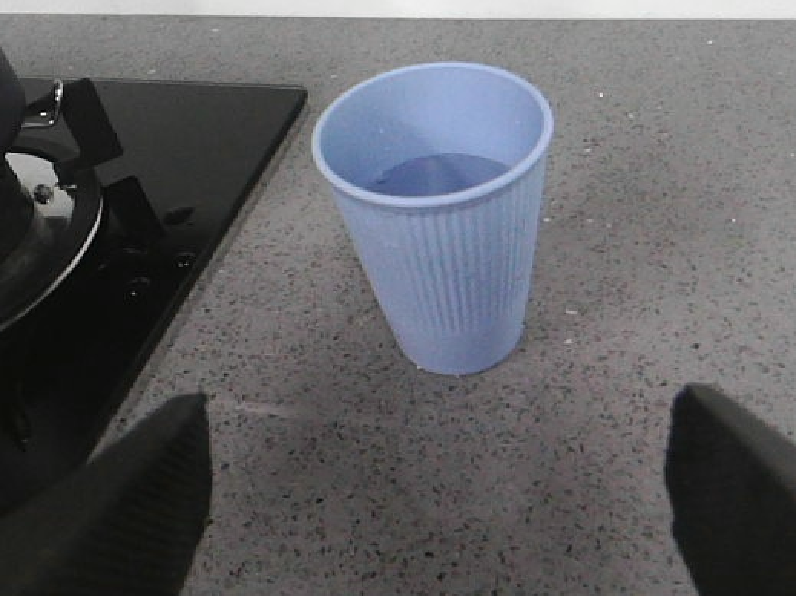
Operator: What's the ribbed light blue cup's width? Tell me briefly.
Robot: The estimated width of the ribbed light blue cup is 2.8 inches.
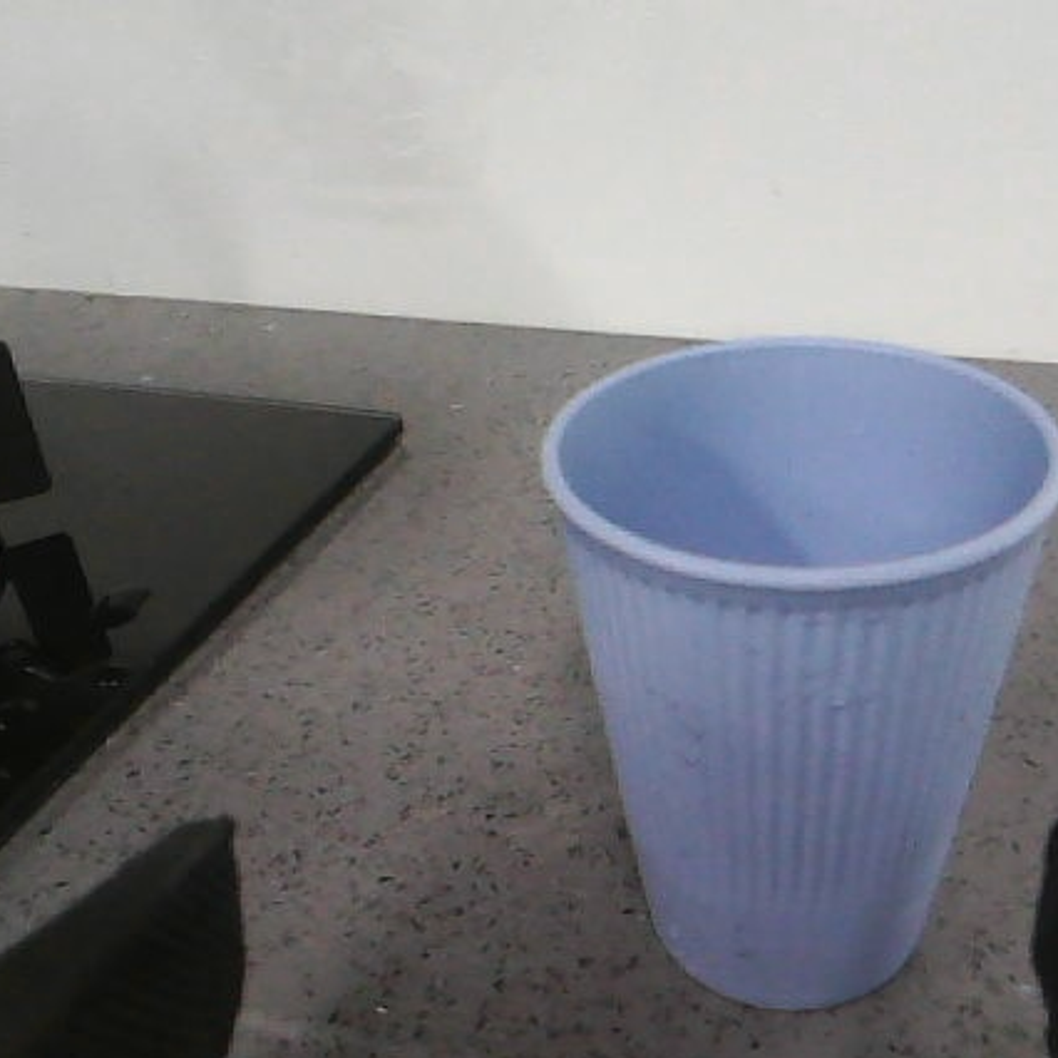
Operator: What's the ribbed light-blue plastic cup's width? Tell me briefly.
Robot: The estimated width of the ribbed light-blue plastic cup is 2.7 inches.
